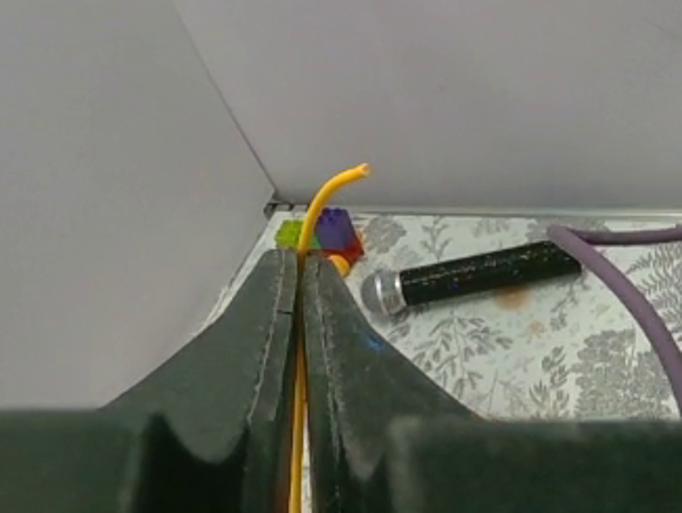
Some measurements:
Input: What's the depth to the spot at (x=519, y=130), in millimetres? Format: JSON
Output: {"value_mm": 909}
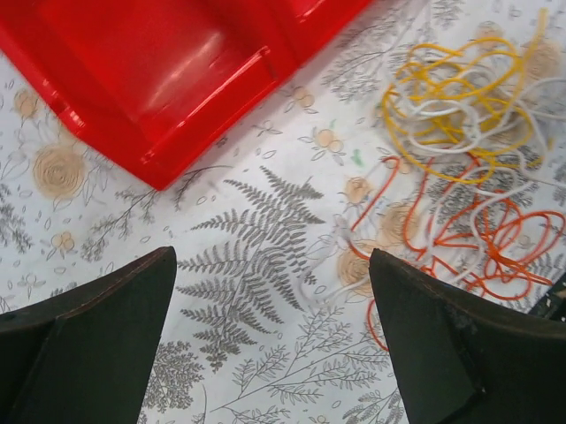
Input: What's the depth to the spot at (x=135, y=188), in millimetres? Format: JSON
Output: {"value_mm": 256}
